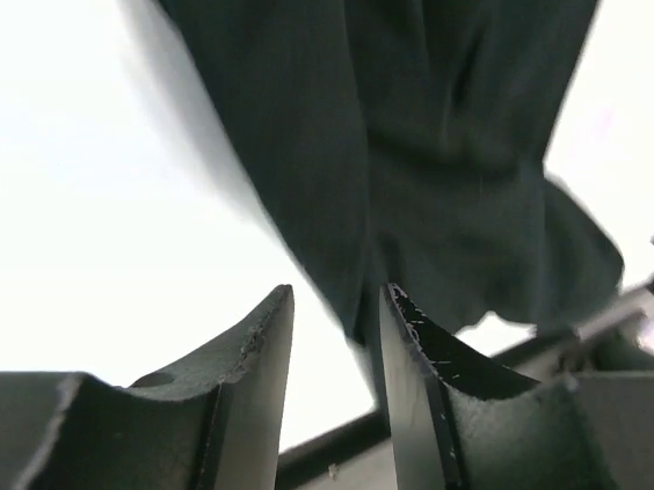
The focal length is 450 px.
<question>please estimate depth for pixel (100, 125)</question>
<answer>It's roughly 5.0 in from the lens.</answer>
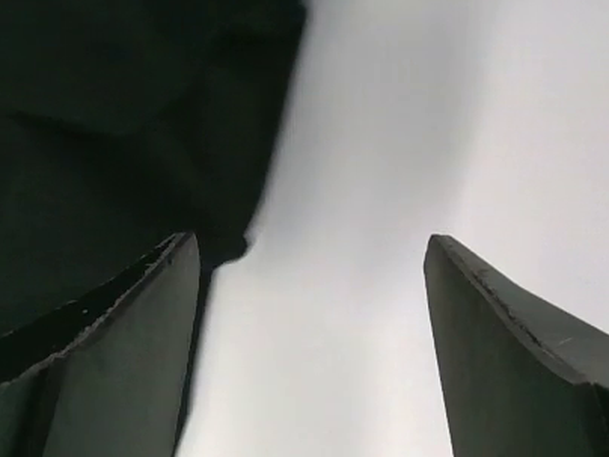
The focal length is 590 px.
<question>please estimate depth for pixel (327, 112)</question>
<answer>It's roughly 8.5 in from the lens.</answer>
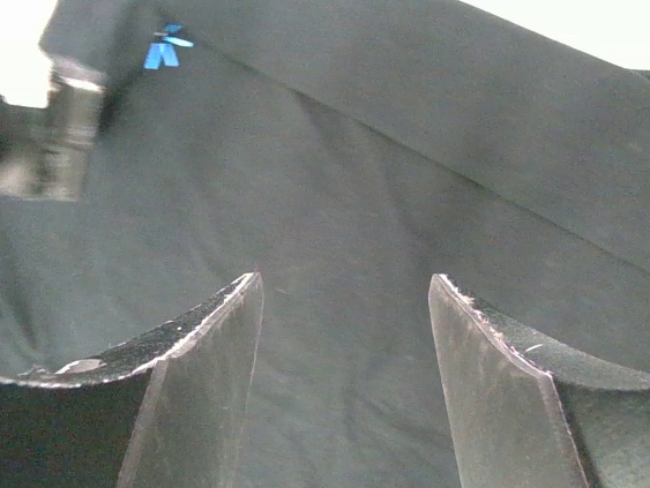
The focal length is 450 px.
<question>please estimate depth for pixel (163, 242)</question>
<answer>It's roughly 14.3 in from the lens.</answer>
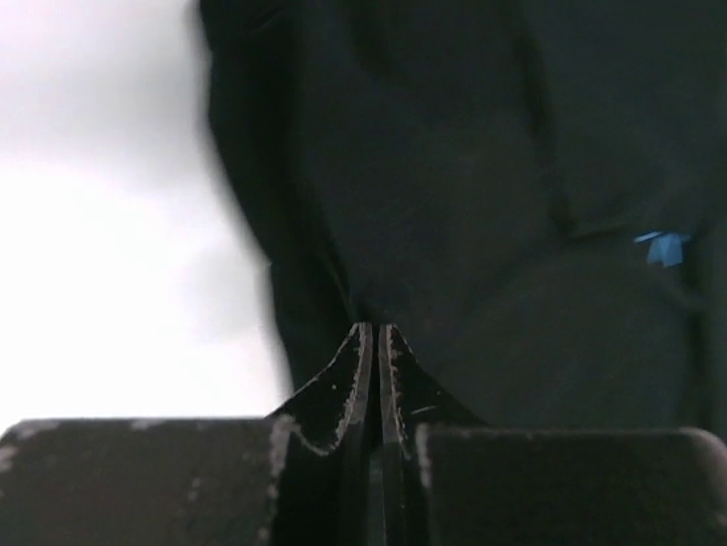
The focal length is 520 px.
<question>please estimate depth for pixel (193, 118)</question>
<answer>It's roughly 8.8 in from the lens.</answer>
